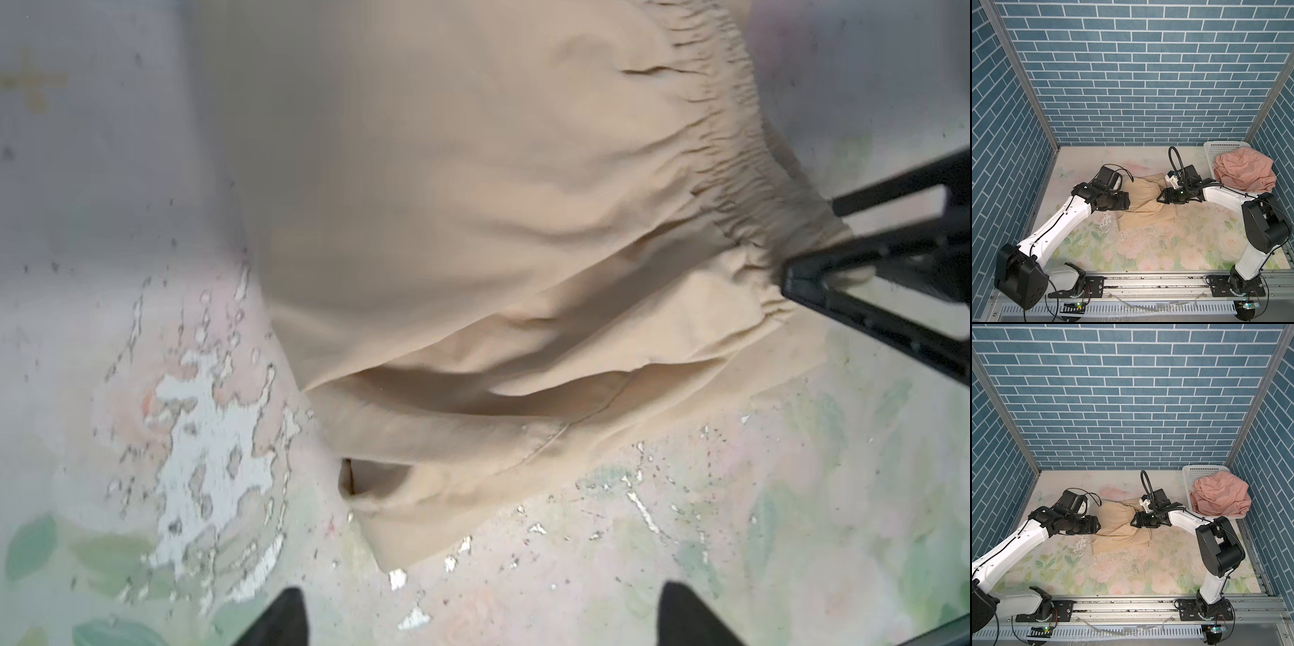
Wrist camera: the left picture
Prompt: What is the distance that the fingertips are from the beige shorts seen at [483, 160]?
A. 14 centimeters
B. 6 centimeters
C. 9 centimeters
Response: A.

